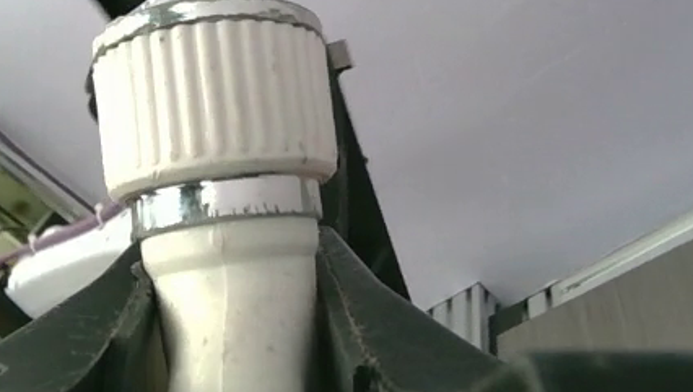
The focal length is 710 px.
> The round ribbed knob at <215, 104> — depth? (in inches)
~3.9 in
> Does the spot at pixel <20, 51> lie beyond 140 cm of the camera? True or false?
false
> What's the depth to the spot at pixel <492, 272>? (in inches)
~34.0 in
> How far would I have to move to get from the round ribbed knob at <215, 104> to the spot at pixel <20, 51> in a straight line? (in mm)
~770 mm
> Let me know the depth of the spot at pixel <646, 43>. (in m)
~0.673 m
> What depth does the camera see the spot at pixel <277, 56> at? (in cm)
~10.3 cm
